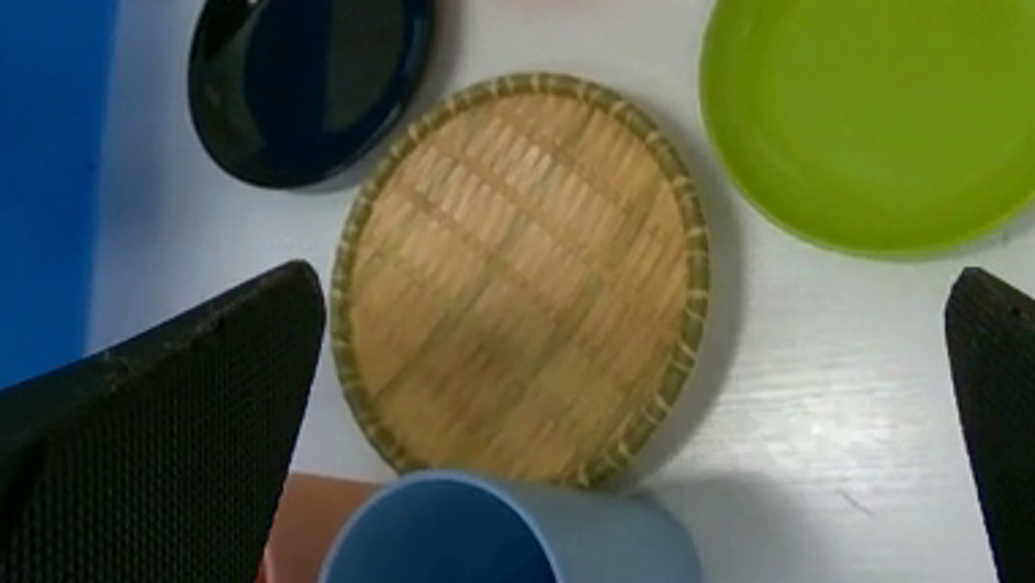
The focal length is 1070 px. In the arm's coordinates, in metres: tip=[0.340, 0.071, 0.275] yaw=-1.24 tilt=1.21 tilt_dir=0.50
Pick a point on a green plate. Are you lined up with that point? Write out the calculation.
Green plate: at (905, 47)
Where the gripper would land if lowered straight down: (961, 403)
Error right in the picture ≈ -0.010 m
Error up in the picture ≈ 0.132 m
Picture right, in the arm's axes = (cos(yaw), sin(yaw)) = (cos(-1.24), sin(-1.24)) = (0.325, -0.946)
Picture up, in the arm's axes = (-sin(yaw), cos(yaw)) = (0.946, 0.325)
Move = error right × picture right + error up × picture up = -0.010 × (0.325, -0.946) + 0.132 × (0.946, 0.325) = (0.122, 0.052) m
Target = tip + move = (0.340, 0.071) + (0.122, 0.052) = (0.462, 0.123) m
Distance to move = √(0.122² + 0.052²) = 0.133 m
Lined up (within 0.02 m)? 0.133 ≥ 0.02, so no
